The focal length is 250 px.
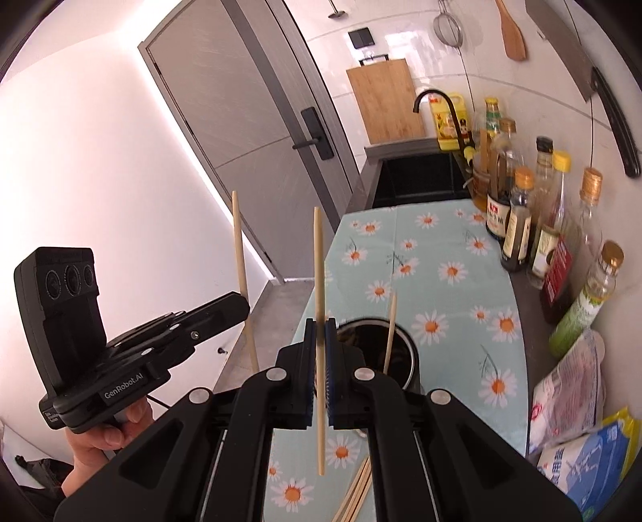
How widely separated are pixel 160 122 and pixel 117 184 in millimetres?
484

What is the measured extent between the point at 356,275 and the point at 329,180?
846 mm

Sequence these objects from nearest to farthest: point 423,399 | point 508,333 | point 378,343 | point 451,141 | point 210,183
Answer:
point 423,399
point 378,343
point 508,333
point 451,141
point 210,183

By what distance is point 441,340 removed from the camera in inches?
13.70

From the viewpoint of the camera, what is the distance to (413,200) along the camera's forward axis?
38.61 inches

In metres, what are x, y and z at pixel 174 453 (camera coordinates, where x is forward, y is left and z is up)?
(0.041, 0.037, -0.048)

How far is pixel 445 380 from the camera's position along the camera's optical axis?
11.83 inches

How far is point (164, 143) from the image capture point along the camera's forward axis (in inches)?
44.52

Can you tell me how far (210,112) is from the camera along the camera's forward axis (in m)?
1.072

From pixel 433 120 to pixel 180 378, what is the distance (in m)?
1.879

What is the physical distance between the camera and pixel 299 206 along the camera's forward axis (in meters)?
1.421

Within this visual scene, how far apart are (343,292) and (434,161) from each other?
748 mm

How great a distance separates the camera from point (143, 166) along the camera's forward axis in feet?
3.397

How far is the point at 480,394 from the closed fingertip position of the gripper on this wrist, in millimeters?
299

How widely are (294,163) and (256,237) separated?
683 millimetres

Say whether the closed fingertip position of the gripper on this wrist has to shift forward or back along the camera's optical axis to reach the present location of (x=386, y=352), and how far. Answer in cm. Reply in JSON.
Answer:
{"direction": "forward", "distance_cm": 10.2}

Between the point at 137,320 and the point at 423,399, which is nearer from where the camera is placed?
the point at 423,399

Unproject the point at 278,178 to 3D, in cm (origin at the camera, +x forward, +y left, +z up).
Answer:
(131.5, 22.7, 49.4)

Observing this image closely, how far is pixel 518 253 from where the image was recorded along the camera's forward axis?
33.5 centimetres

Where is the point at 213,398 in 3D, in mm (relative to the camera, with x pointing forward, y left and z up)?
(66, 34, -42)

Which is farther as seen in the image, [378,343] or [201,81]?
[201,81]

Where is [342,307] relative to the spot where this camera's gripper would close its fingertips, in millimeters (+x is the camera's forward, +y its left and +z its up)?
(352, -45, -44)

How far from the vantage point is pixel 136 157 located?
98.8 centimetres

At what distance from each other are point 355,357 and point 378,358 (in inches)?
7.50

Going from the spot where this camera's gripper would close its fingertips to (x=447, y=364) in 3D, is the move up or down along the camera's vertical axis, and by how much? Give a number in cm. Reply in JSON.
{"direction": "down", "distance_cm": 11.2}

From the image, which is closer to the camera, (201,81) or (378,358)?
(378,358)

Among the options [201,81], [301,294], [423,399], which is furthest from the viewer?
[301,294]
